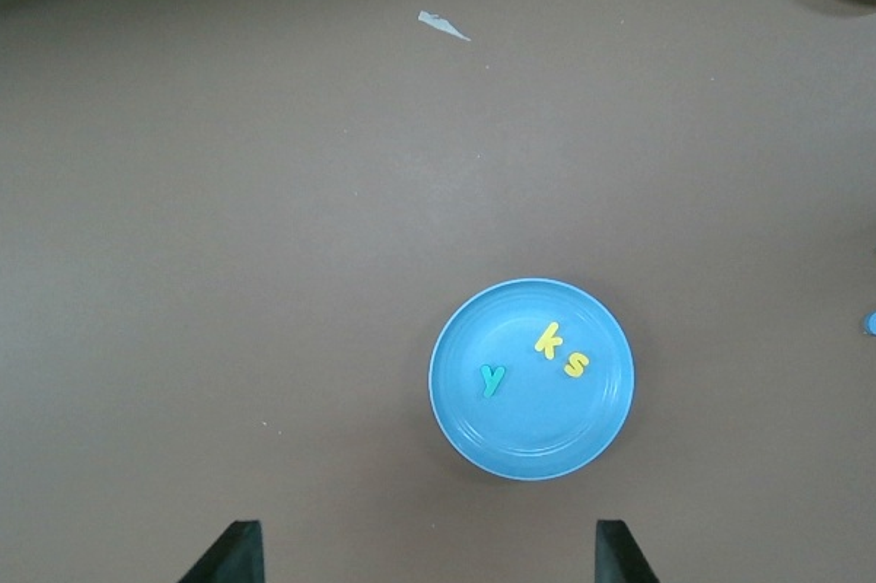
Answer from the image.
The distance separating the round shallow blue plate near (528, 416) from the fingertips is 40.6 centimetres.
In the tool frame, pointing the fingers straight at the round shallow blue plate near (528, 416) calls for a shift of 7.1 centimetres right and 6.8 centimetres down.
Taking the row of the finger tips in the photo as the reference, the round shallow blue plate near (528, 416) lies above it.
